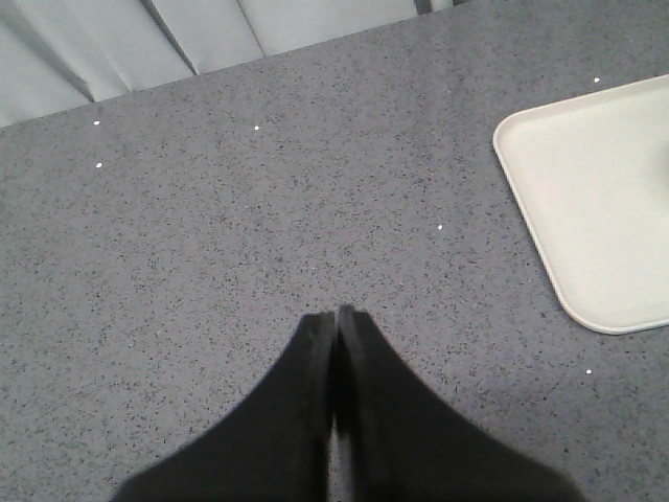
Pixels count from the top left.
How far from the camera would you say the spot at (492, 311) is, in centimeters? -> 38.8 cm
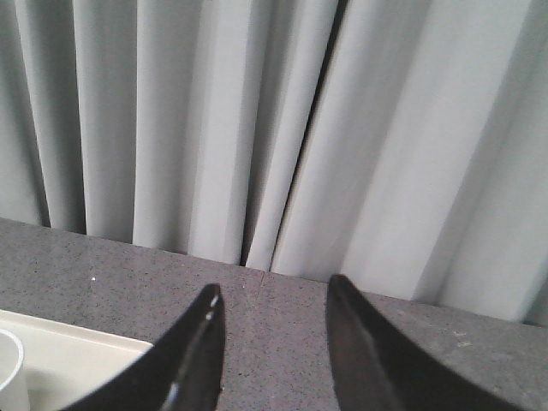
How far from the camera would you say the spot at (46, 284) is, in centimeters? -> 60.3 cm
